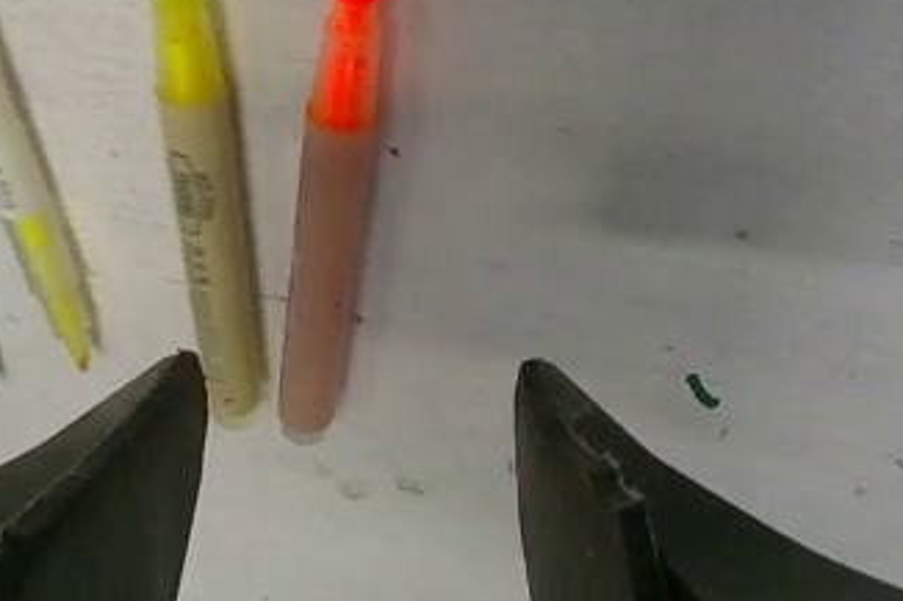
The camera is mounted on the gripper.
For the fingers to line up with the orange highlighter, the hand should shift 0.4 centimeters to the left.
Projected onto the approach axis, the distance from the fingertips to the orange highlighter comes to 3.4 centimeters.
